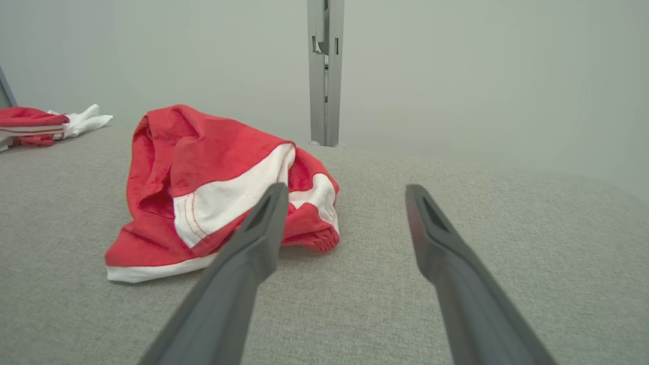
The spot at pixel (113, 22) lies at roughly 73.7 centimetres from the camera.
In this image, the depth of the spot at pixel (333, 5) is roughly 62.6 centimetres.
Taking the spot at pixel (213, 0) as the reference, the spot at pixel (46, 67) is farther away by 17.7 centimetres.
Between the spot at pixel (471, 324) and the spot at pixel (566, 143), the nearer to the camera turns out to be the spot at pixel (471, 324).
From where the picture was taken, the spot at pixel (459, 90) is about 66.3 centimetres away.
